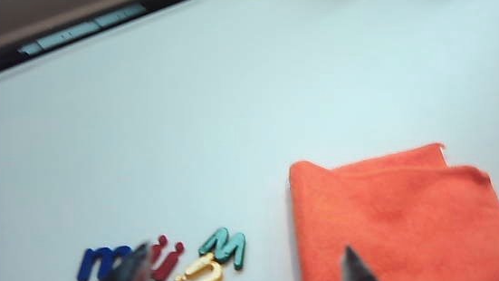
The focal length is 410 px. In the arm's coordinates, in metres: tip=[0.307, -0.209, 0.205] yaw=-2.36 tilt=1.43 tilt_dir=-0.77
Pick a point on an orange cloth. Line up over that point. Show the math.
Orange cloth: pixel (426, 222)
Where the gripper would land: below the picture
Offset right in the picture ≈ 0.091 m
Offset up in the picture ≈ 0.123 m
Picture right, in the arm's axes = (cos(yaw), sin(yaw)) = (cos(-2.36), sin(-2.36)) = (-0.710, -0.704)
Picture up, in the arm's axes = (-sin(yaw), cos(yaw)) = (0.704, -0.710)
Move = offset right × picture right + offset up × picture up = 0.091 × (-0.710, -0.704) + 0.123 × (0.704, -0.710) = (0.022, -0.151) m
New position = tip + move = (0.307, -0.209) + (0.022, -0.151) = (0.329, -0.360) m
Length of the move = √(0.022² + (-0.151)²) = 0.153 m
Lined up already (within 0.02 m)? 0.153 ≥ 0.02, so no
